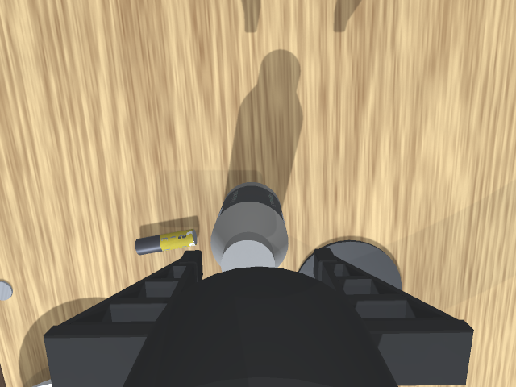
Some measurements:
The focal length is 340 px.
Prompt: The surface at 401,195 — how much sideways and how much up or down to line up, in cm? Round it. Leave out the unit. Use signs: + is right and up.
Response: (+12, +0)

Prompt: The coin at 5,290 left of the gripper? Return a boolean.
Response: true

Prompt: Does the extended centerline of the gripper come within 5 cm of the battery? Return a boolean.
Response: false

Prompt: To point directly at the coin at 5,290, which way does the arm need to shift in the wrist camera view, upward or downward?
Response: down

